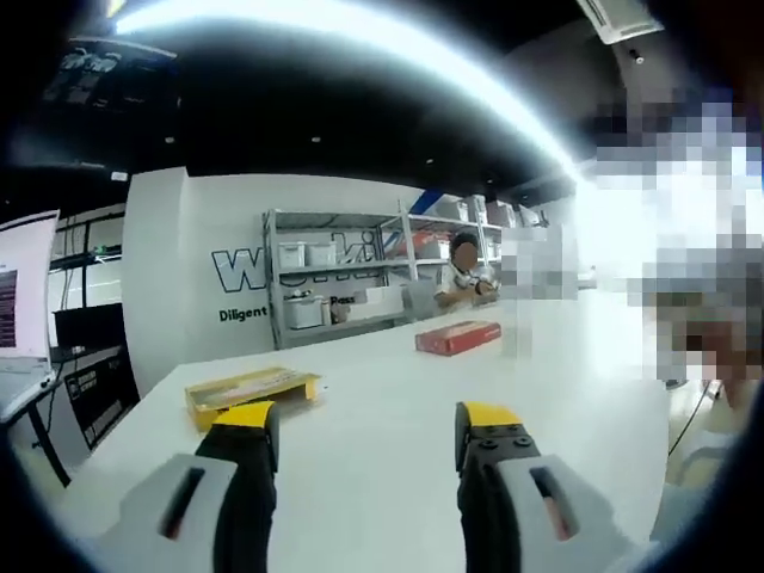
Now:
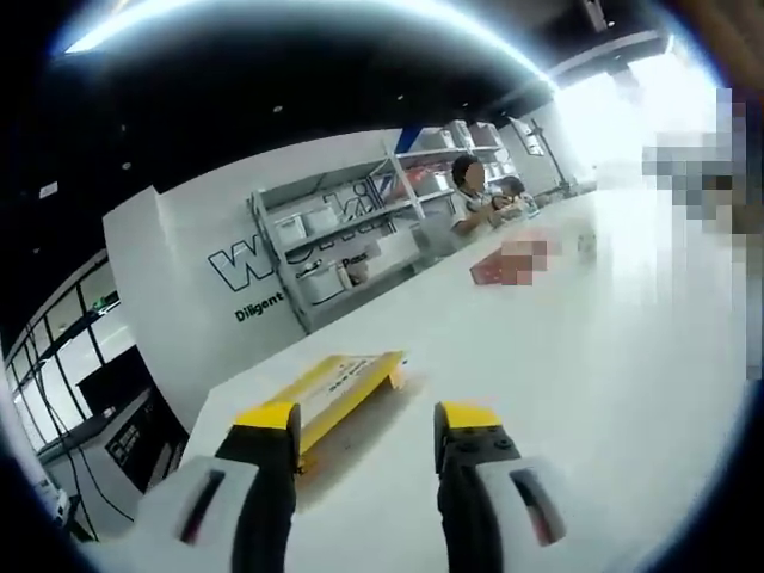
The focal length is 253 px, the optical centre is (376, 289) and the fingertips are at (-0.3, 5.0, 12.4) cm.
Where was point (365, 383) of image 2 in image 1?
[285, 385]
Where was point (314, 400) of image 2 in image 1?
[251, 387]
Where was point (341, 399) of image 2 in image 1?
[263, 390]
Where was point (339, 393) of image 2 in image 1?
[266, 387]
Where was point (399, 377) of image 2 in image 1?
[313, 393]
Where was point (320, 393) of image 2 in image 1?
[257, 385]
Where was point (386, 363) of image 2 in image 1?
[304, 379]
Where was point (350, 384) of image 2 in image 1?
[276, 384]
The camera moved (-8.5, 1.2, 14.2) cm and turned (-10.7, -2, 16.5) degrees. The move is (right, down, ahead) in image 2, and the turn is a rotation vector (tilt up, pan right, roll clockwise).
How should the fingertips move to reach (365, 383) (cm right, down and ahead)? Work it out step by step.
In image 1: (285, 385)
Lens distortion: too large to triangulate
Depth by eye ~ 30.3 cm
Right of the camera ~ -1.3 cm
Down from the camera ~ 11.9 cm
From the fingertips = (right, down, depth) - fingertips = (-1.3, 11.9, 30.3) - (-0.3, 5.0, 12.4) = (-1.0, 6.9, 17.9) cm
Would the fingertips close on that exact spot? no
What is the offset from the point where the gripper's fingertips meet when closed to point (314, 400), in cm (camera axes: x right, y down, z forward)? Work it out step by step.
In image 1: (251, 387)
Lens distortion: too large to triangulate
Depth by eye ~ 32.0 cm
Right of the camera ~ -8.6 cm
Down from the camera ~ 15.4 cm
From the fingertips = (right, down, depth) - fingertips = (-8.6, 15.4, 32.0) - (-0.3, 5.0, 12.4) = (-8.3, 10.4, 19.6) cm
Would the fingertips close on that exact spot? no
